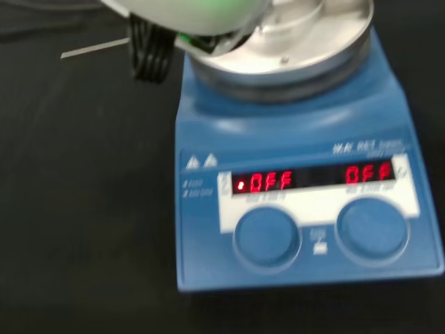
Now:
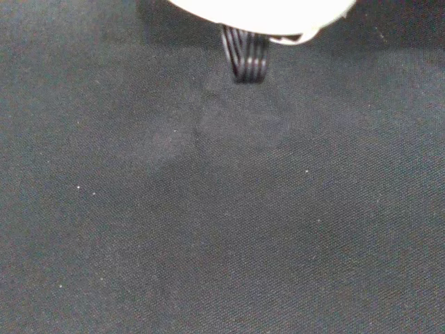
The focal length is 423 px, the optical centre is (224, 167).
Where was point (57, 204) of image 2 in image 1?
out of view
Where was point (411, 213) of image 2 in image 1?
out of view
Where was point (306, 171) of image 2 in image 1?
out of view
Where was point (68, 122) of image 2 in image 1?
out of view
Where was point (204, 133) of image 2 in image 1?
out of view
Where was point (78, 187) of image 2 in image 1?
out of view
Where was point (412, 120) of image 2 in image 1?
out of view
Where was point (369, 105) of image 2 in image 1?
out of view
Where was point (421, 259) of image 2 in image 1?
out of view
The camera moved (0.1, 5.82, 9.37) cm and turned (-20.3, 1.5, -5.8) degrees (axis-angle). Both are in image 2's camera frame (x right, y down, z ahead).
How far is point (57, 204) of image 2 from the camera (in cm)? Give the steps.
Match in image 1: out of view, so can't triangulate
Estimated depth: about 16.9 cm
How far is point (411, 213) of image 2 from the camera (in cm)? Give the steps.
Match in image 1: out of view, so can't triangulate
Estimated depth: about 16.0 cm
